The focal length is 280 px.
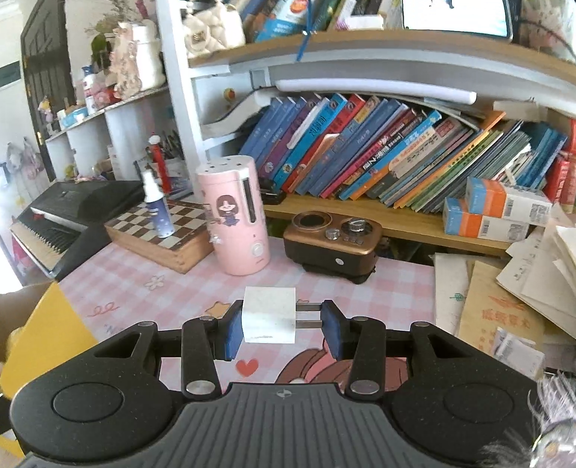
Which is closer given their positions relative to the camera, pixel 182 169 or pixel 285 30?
pixel 285 30

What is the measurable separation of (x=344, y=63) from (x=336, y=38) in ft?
0.576

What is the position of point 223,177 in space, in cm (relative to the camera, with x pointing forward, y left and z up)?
(33.6, 8.0, 7.0)

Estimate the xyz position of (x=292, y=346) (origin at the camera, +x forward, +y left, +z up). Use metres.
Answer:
(0.298, -0.005, -0.127)

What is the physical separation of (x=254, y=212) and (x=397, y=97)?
10.94 inches

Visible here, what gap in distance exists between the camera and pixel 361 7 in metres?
0.310

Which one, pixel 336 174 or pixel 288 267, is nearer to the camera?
pixel 288 267

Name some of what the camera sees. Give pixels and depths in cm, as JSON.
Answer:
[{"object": "chessboard box", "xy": [180, 255], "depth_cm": 41.8}, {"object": "white plug adapter", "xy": [269, 314], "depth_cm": 12.7}, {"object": "pink cylindrical humidifier", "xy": [236, 219], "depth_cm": 36.6}, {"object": "spray bottle", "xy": [156, 206], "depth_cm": 41.6}, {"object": "bronze radio", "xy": [331, 242], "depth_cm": 37.0}]

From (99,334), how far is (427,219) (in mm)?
542

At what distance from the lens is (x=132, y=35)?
382mm

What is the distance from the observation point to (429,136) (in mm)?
377

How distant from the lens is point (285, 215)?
0.492 metres

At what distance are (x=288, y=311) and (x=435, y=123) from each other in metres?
0.392

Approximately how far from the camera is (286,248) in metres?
0.408

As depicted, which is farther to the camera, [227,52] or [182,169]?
[182,169]

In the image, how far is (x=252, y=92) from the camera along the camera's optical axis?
1.404 ft

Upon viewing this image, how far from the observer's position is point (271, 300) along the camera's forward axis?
0.134 meters

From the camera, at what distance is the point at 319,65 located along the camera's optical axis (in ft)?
1.619
